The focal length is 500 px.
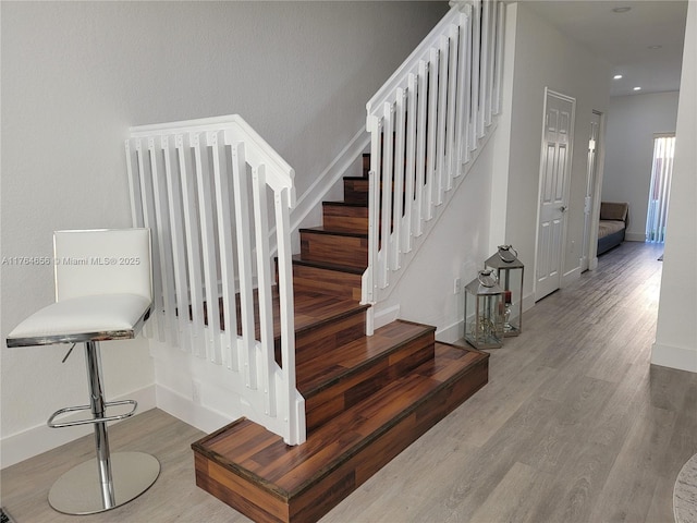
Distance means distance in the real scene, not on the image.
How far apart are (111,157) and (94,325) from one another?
106cm

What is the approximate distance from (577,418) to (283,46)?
2.84 meters

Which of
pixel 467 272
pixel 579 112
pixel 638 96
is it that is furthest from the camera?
pixel 638 96

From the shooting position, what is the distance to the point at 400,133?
287cm

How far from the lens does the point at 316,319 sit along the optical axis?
257 cm

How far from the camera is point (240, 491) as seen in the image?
6.24 ft

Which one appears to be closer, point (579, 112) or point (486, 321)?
point (486, 321)

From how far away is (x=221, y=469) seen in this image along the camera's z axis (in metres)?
1.94

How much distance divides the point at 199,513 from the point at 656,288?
558 centimetres

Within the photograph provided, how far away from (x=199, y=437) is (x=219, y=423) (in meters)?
0.13

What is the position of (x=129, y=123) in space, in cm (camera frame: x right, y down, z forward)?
(-110, -69, 249)

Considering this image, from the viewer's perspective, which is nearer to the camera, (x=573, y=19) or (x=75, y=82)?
(x=75, y=82)

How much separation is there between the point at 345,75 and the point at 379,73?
0.48 m

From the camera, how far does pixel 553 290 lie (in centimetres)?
538

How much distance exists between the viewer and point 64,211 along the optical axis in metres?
2.30

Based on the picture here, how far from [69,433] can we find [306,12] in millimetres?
2907

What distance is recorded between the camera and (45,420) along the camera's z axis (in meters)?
2.33

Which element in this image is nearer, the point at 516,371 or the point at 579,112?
the point at 516,371

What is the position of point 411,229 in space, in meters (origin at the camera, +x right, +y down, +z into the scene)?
(0.40, -0.21, 3.17)

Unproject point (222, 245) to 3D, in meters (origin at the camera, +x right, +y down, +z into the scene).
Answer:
(-0.52, -0.07, 2.05)

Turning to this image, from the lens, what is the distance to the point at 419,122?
3088 mm

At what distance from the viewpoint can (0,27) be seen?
2.03 meters

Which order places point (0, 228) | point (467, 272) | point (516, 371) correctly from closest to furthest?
point (0, 228) < point (516, 371) < point (467, 272)
